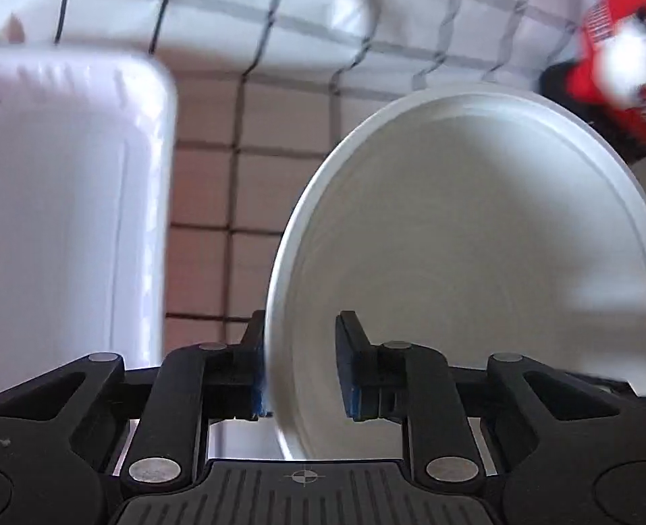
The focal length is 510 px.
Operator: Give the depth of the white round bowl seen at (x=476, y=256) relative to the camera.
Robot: 173 mm
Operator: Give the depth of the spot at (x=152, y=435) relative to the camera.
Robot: 70 mm
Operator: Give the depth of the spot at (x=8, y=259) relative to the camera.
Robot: 187 mm
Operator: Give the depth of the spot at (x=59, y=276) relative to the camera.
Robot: 192 mm
